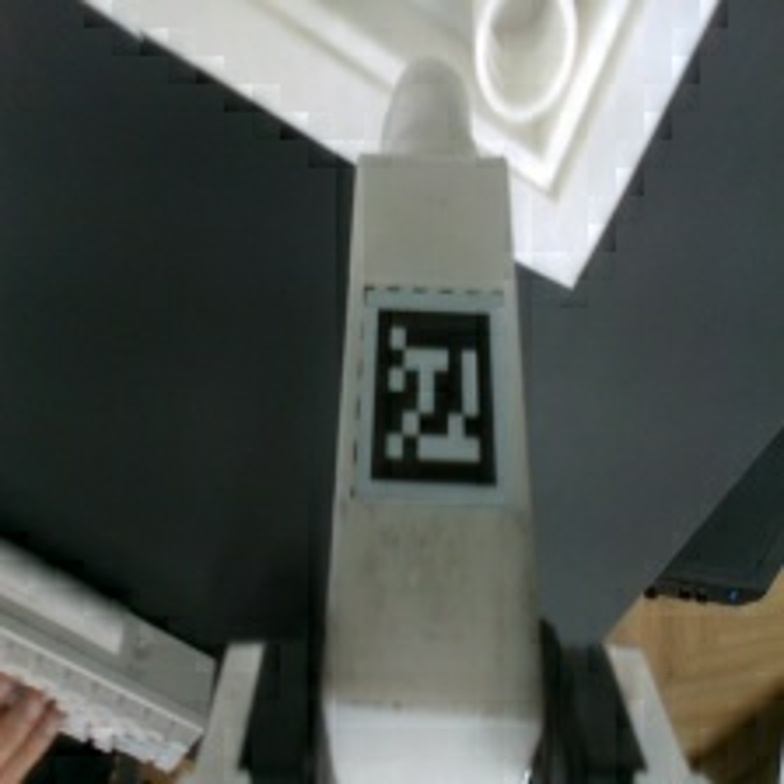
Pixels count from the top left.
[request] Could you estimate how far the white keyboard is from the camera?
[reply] The white keyboard lies at roughly 38.5 cm from the camera.
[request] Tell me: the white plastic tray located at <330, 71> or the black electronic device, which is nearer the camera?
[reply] Looking at the white plastic tray located at <330, 71> and the black electronic device, what sits nearer the lens is the white plastic tray.
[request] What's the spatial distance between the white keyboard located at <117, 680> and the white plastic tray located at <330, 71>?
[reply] The distance from the white keyboard located at <117, 680> to the white plastic tray located at <330, 71> is 31.5 cm.
